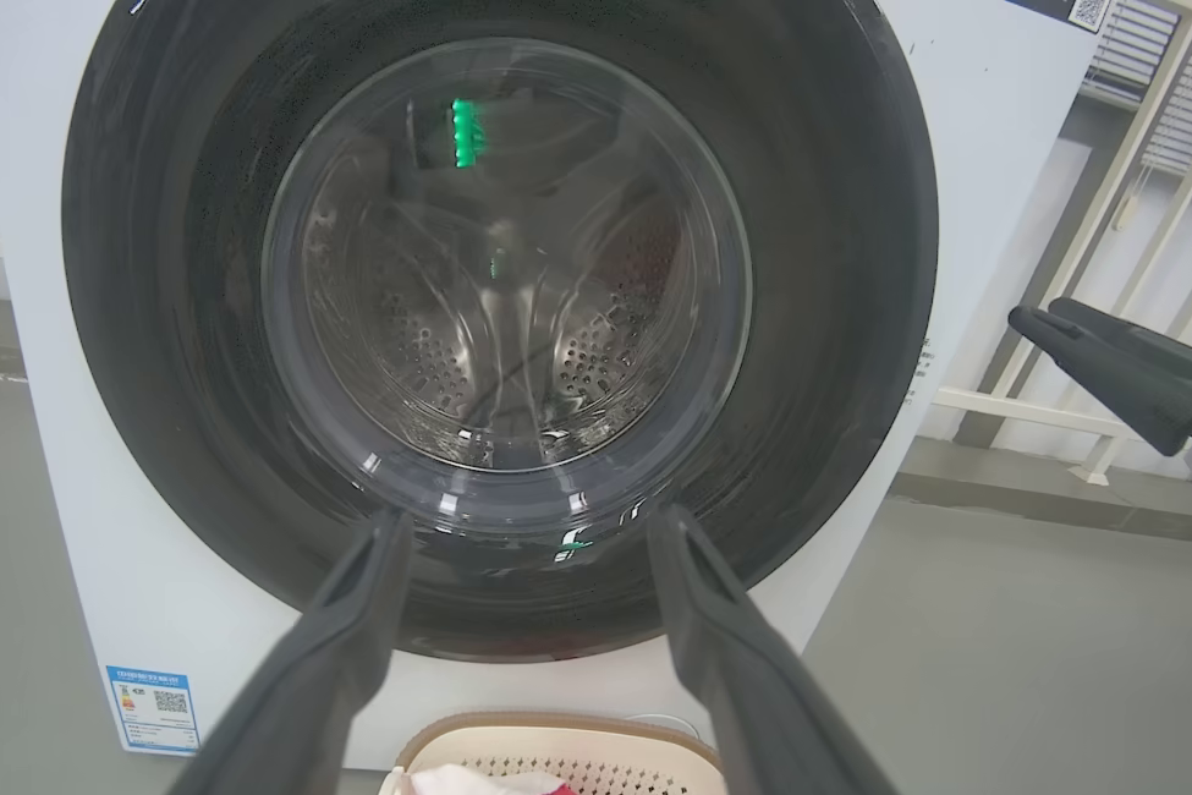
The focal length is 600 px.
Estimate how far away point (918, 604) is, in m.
0.973
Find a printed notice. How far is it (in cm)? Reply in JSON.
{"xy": [150, 692], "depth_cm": 49.3}
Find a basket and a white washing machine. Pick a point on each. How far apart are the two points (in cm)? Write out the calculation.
Basket: at (633, 766), depth ≈ 51.0 cm
White washing machine: at (514, 267), depth ≈ 39.2 cm
Offset across the image ≈ 40.7 cm
Depth offset = 51.0 − 39.2 = 11.8 cm
Total distance = √(offset across the image² + depth offset²) = √(40.7² + 11.8²) = 42.4 cm
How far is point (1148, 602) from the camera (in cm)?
106.3
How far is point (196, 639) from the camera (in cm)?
46.6
